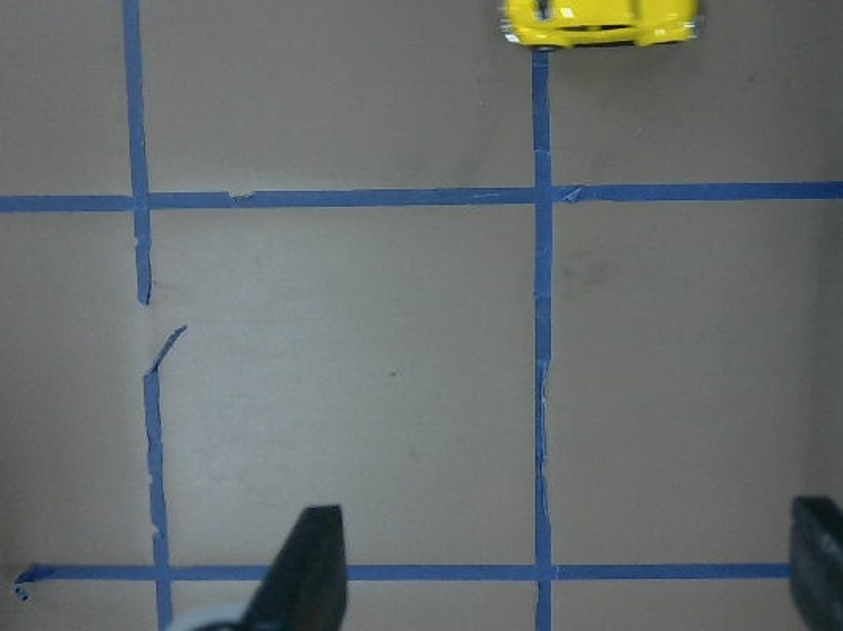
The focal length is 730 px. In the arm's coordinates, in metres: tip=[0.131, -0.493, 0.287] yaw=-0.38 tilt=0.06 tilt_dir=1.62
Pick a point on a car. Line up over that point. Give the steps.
Car: pixel (559, 3)
Spot straight below the gripper: (542, 329)
Gap right in the picture ≈ 0.011 m
Gap up in the picture ≈ 0.186 m
Picture right, in the arm's axes = (cos(yaw), sin(yaw)) = (cos(-0.38), sin(-0.38)) = (0.929, -0.371)
Picture up, in the arm's axes = (-sin(yaw), cos(yaw)) = (0.371, 0.929)
Move = gap right * picture right + gap up * picture up = 0.011 * (0.929, -0.371) + 0.186 * (0.371, 0.929) = (0.079, 0.169) m
New position = tip + move = (0.131, -0.493) + (0.079, 0.169) = (0.210, -0.324) m
Length of the move = sqrt(0.079^2 + 0.169^2) = 0.187 m
Lined up already (within 0.02 m)? 0.187 >= 0.02, so no
